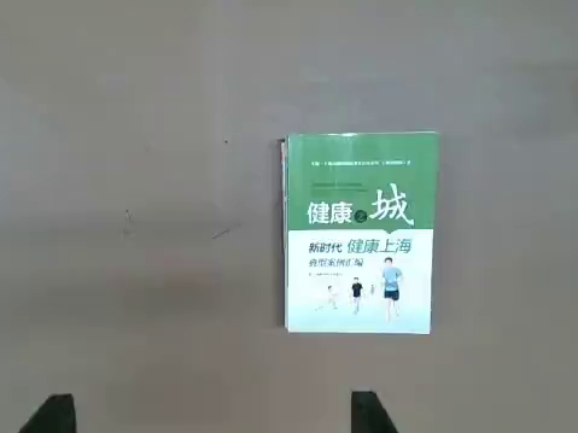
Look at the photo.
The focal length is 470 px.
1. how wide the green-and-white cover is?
0.173 m
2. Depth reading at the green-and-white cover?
0.548 m
